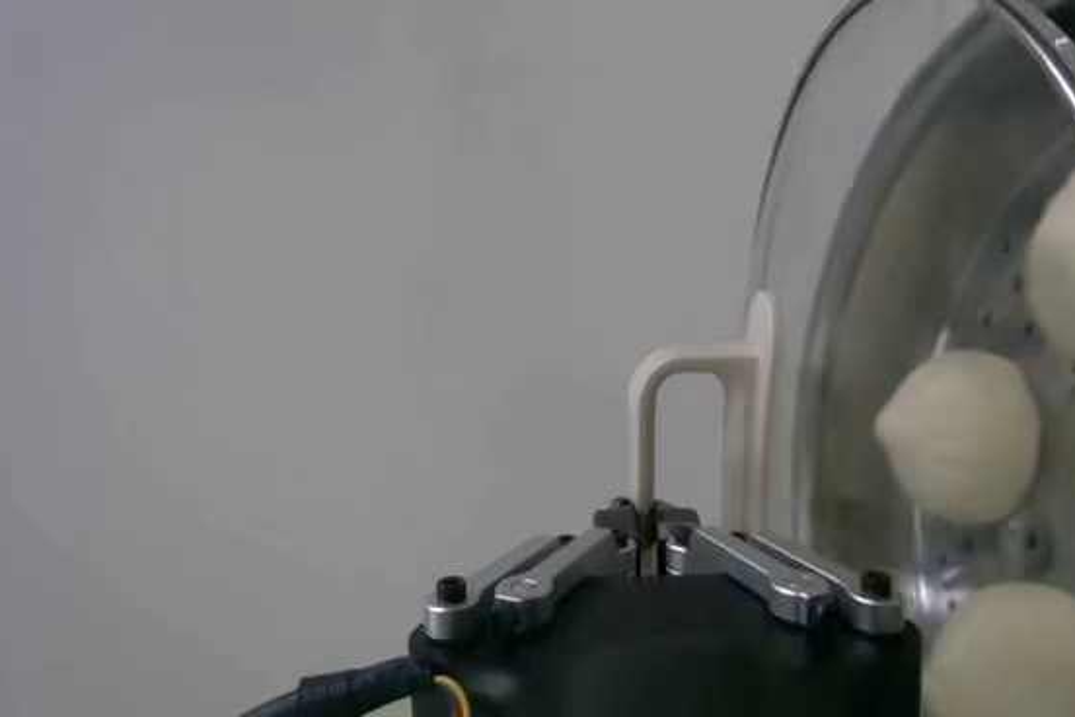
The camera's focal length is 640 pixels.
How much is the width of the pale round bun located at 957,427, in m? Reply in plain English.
Edge to edge, the pale round bun located at 957,427 spans 0.064 meters.
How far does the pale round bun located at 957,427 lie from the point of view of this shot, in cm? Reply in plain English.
From the lens, the pale round bun located at 957,427 is about 26.6 centimeters away.
